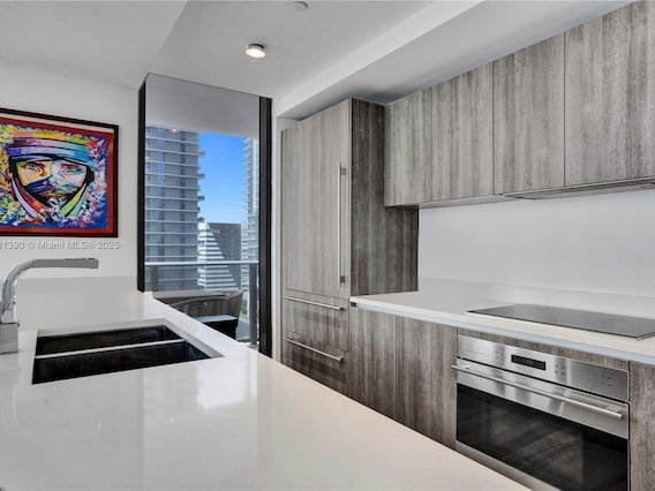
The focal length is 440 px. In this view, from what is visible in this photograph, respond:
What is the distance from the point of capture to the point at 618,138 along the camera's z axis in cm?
167

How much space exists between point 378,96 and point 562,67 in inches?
54.4

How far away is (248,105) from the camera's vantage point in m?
4.12

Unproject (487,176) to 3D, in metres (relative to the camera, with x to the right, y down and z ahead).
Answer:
(0.81, -0.35, 2.19)

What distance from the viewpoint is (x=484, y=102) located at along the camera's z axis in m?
2.19

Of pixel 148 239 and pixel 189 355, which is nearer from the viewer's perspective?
pixel 189 355

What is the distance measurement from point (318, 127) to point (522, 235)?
5.05ft

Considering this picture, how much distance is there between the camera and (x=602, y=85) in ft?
5.62

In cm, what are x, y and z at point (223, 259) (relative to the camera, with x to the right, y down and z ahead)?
(-104, 14, 438)

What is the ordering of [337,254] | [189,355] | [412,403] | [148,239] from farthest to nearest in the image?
[148,239], [337,254], [412,403], [189,355]

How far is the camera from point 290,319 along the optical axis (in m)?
3.36

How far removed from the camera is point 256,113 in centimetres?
419

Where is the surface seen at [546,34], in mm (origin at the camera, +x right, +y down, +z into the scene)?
(1077, -1042, 2122)

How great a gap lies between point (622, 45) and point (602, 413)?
1.37 meters

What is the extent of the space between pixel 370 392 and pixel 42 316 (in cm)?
166

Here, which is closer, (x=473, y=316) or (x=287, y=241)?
(x=473, y=316)

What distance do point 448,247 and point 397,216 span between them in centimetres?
40

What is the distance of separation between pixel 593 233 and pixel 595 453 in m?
1.04

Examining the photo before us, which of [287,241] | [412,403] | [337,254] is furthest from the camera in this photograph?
[287,241]

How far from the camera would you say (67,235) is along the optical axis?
294 centimetres

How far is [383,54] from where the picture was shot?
241 centimetres

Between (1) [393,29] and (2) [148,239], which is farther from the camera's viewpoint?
(2) [148,239]

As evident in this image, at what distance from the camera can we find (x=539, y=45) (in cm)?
194
